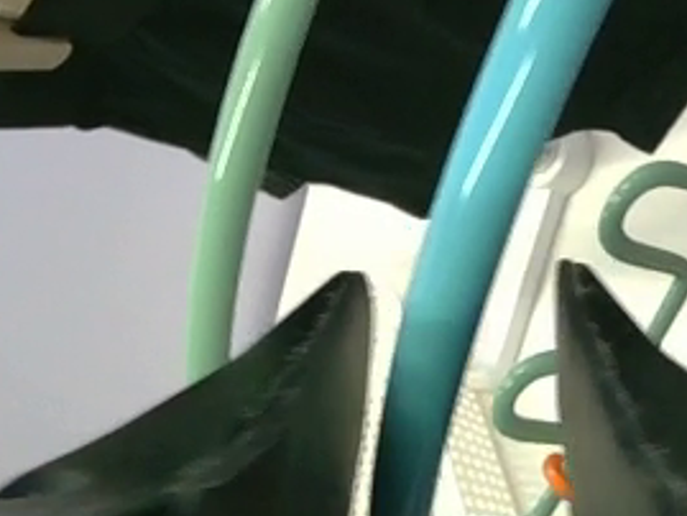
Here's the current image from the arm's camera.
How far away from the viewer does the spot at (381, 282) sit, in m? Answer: About 0.940 m
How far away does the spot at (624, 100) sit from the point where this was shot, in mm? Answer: About 411 mm
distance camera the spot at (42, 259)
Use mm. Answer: About 980 mm
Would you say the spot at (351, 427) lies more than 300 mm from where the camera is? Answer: No
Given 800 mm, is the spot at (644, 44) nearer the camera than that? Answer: Yes
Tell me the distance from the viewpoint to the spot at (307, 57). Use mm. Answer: About 411 mm
